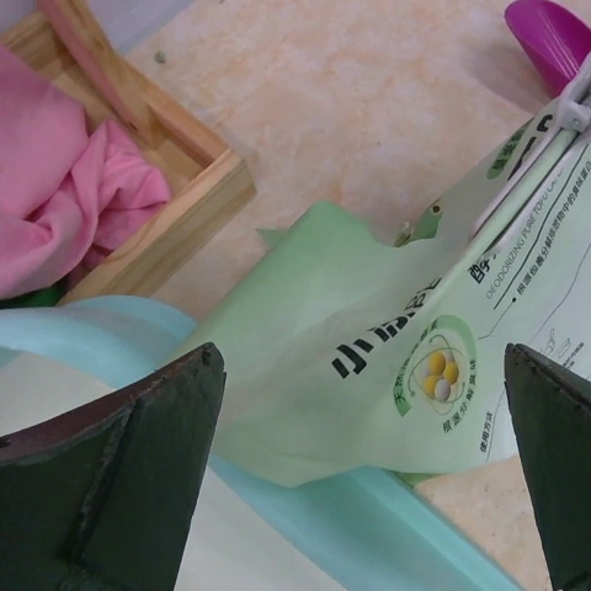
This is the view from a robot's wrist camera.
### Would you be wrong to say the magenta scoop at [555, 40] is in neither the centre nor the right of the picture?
yes

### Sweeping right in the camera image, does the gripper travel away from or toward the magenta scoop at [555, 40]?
toward

